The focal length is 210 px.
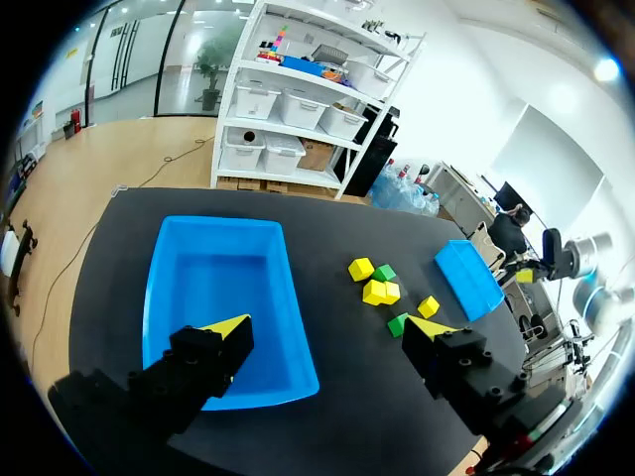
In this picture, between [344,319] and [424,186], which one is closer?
[344,319]

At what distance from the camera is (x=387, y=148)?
5.539 ft

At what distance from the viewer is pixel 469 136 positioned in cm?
225.0

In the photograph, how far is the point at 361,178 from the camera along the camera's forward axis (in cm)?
189.8

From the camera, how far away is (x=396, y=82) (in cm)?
114.7

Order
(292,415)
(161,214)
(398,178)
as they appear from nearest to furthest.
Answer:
(292,415) → (161,214) → (398,178)

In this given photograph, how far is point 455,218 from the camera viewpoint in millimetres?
2787

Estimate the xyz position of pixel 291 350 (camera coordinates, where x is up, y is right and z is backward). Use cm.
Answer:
(-12.6, -4.2, -21.9)

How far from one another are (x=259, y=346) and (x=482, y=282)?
64.9 cm

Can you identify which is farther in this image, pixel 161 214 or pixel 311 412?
pixel 161 214

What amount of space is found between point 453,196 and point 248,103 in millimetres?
3001

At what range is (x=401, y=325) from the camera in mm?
312

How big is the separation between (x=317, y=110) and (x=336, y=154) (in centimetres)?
66.4

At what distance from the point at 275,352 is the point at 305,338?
67 millimetres

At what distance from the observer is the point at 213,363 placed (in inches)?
2.48

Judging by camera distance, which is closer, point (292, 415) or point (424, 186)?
point (292, 415)

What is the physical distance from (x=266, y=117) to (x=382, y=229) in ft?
3.828

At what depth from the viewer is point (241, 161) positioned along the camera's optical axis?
132.7 centimetres

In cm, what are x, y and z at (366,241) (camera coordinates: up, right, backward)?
(0.3, 8.9, -47.0)

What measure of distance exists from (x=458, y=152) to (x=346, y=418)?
3.344m

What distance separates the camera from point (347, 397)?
22.6 centimetres

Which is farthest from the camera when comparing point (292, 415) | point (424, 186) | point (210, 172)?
point (424, 186)

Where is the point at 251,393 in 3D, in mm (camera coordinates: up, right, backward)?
(-179, -90, -188)
